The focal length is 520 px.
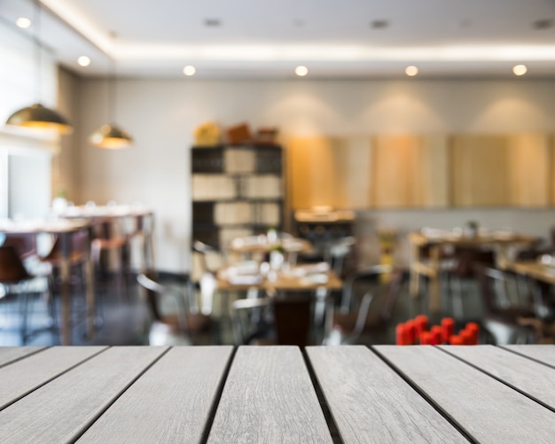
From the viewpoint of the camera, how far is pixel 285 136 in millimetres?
9461

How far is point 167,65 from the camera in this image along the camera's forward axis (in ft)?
27.8

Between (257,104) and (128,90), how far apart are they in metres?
2.33

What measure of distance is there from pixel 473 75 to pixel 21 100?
7445mm

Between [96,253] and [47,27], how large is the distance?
321 cm

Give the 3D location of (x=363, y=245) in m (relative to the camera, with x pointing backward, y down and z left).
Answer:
(-9.62, 0.43, -1.61)

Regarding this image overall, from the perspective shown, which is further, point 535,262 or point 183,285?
point 183,285

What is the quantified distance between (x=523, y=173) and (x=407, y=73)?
2.85m

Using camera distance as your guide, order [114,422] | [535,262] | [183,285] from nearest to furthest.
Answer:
[114,422], [535,262], [183,285]

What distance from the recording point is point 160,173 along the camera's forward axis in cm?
943

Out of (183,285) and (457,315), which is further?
(183,285)

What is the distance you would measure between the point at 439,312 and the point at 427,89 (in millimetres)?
4502

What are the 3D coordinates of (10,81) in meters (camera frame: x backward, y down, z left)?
(-7.04, -1.91, 3.65)

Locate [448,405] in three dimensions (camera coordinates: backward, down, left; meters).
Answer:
(-0.94, 0.33, -0.31)

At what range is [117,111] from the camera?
936 centimetres

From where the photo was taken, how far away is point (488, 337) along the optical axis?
5195 millimetres

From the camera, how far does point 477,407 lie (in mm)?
932

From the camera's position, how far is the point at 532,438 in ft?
2.66

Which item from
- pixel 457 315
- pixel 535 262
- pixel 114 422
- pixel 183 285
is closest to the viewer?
pixel 114 422

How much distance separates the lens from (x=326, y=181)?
9.46m

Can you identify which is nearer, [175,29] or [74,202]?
[175,29]

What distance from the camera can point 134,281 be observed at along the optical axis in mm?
9000

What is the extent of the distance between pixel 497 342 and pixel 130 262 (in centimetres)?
672
